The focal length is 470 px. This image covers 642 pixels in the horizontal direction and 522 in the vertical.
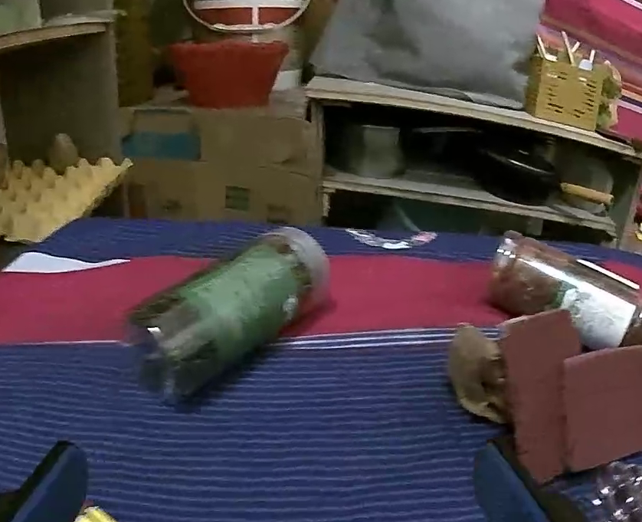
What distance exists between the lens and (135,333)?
232 mm

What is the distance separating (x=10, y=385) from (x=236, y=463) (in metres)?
0.152

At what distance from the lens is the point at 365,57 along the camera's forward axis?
100.7 centimetres

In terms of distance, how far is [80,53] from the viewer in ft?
2.302

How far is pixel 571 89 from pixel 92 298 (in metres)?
0.965

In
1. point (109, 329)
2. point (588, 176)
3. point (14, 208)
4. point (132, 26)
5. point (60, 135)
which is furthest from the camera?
point (588, 176)

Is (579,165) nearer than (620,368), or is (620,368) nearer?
(620,368)

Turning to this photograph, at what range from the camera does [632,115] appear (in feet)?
3.870

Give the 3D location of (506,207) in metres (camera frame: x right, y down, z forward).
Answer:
(0.406, -0.124, 0.979)

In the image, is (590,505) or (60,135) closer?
(590,505)

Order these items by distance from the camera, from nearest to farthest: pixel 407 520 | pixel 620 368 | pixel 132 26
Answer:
pixel 407 520, pixel 620 368, pixel 132 26

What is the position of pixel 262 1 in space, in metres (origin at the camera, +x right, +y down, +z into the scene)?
(-0.114, -0.572, 0.924)

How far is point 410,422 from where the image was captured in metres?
0.244

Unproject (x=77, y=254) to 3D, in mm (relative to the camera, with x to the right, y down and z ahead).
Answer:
(-195, -9, 346)

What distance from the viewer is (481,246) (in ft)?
1.342

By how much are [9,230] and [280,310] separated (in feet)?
1.688

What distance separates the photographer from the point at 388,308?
33.1 centimetres

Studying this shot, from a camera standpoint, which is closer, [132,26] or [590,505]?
[590,505]

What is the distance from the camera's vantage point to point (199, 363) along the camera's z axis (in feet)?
0.766

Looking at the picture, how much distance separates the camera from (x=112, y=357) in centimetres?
26.9

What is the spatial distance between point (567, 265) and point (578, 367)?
11.6cm

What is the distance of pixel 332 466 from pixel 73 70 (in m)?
0.802

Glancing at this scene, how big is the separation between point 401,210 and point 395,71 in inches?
12.59
